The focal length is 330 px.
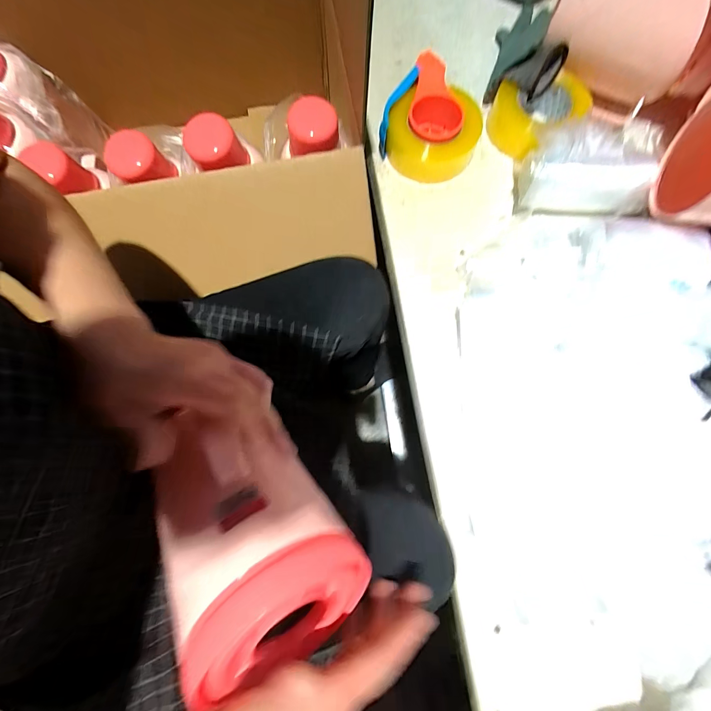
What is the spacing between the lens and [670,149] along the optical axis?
1.328 ft

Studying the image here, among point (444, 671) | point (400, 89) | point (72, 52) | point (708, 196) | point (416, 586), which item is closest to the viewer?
point (416, 586)

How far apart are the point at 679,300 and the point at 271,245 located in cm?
55.1

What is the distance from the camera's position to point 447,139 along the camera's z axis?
456 millimetres

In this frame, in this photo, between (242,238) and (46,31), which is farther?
(46,31)

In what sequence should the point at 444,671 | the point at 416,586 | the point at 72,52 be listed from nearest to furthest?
the point at 416,586, the point at 444,671, the point at 72,52

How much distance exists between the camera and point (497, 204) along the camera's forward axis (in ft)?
1.567

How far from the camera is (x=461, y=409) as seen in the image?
16.99 inches

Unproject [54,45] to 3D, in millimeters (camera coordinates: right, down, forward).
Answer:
(-781, -805, 843)

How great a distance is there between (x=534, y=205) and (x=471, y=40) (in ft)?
1.105

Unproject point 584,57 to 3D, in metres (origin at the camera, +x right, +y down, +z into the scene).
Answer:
(0.336, -0.437, 0.476)

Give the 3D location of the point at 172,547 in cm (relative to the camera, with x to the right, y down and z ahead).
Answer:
(-13.4, 14.1, 23.9)

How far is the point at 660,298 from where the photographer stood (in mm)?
392

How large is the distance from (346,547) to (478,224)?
446mm

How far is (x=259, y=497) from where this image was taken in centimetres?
24.5

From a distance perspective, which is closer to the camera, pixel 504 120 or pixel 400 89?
pixel 400 89

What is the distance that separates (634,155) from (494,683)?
65.9 centimetres

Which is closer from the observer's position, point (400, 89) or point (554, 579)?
point (554, 579)

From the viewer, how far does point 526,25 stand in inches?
20.44

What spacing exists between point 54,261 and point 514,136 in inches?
23.46

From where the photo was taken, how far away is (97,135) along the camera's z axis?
26.51 inches

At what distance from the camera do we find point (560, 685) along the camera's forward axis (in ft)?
1.147

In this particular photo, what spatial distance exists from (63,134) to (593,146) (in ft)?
2.847
